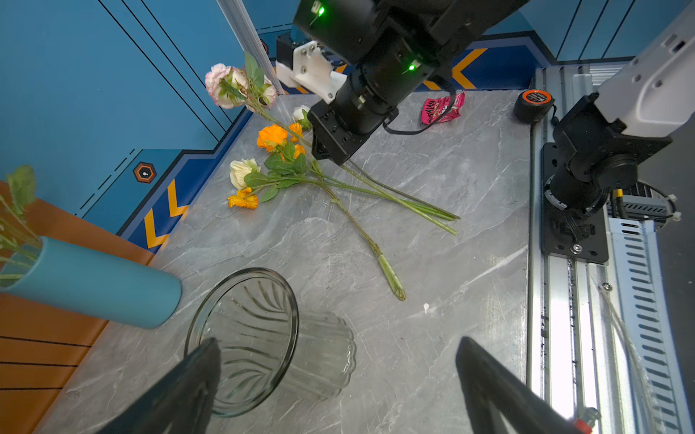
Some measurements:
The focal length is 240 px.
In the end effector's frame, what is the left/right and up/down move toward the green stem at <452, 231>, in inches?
7.6 in right and 4.7 in down.
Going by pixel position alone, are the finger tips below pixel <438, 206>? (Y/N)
Y.
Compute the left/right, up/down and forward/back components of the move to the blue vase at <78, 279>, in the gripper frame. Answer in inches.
14.3 in left, 5.7 in down and 8.3 in forward.
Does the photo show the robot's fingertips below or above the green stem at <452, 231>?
Below.
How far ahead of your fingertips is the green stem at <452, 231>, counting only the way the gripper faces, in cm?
28.3 cm.
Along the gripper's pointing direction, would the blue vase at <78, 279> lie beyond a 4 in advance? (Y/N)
Y.
